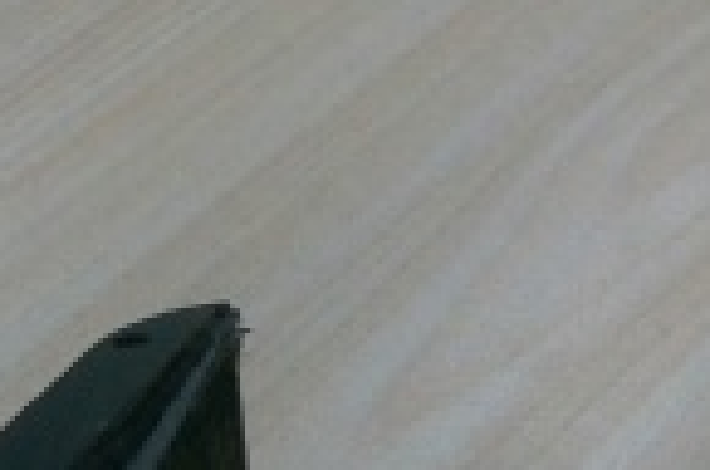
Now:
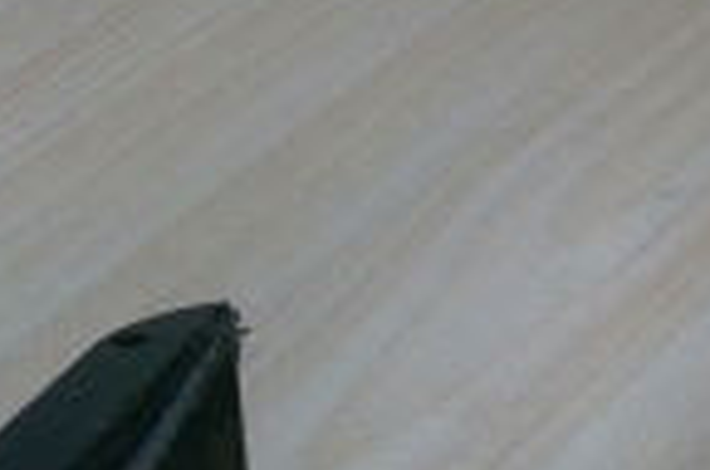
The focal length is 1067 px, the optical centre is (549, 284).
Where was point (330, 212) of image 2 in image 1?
[399, 167]
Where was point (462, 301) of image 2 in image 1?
[534, 255]
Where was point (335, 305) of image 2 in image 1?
[405, 261]
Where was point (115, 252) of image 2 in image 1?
[185, 208]
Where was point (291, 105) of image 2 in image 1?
[358, 59]
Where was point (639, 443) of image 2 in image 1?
out of view
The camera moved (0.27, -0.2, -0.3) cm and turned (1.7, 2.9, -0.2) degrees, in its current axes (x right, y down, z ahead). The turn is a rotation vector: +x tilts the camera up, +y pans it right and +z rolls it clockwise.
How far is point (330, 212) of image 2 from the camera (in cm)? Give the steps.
In image 1: (399, 167)
Lens distortion: small
With the camera's turn undone = (399, 167) rotated by (-1.7, -2.9, 0.2) degrees = (344, 197)
Shift in y = 197 - 212 = -15 px
Pixels from centre = 197 - 284 = -87 px
Depth = (focal length * move down - pixels from centre * move ahead) / shift = (1067 * (-0.2) - (-87) * (-0.3)) / (-15) = (-213.4 - 26.1) / (-15) = -239.5 / (-15) = 16.0 cm
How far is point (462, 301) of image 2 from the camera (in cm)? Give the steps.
In image 1: (534, 255)
Lens distortion: small
With the camera's turn undone = (534, 255) rotated by (-1.7, -2.9, 0.2) degrees = (480, 286)
Shift in x = 480 - 462 = 18 px
Pixels from centre = 480 - 549 = -69 px
Depth = (focal length * move right - pixels from centre * move ahead) / shift = (1067 * 0.27 - (-69) * (-0.3)) / 18 = (288.09 - 20.7) / 18 = 267.39 / 18 = 14.9 cm
